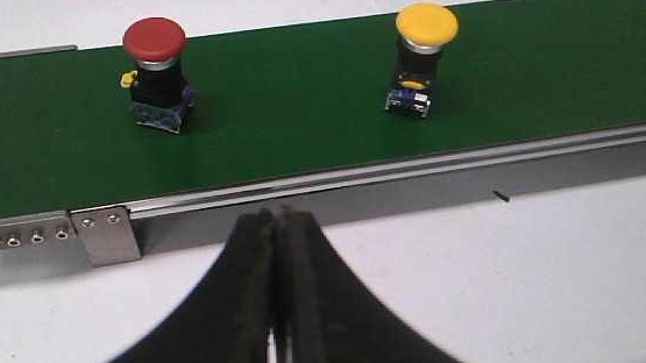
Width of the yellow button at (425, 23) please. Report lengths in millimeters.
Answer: 38 millimeters
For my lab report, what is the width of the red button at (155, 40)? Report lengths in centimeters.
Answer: 3.7 centimeters
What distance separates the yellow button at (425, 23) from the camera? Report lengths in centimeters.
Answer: 35.8 centimeters
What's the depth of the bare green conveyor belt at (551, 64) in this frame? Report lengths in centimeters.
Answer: 43.8 centimeters
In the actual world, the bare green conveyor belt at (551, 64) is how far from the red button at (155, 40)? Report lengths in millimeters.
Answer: 297 millimeters
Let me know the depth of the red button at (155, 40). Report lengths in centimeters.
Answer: 34.9 centimeters
